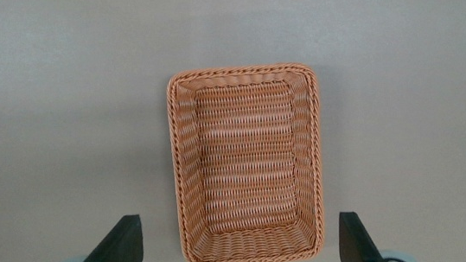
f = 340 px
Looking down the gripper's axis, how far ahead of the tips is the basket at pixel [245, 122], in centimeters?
43.9 cm
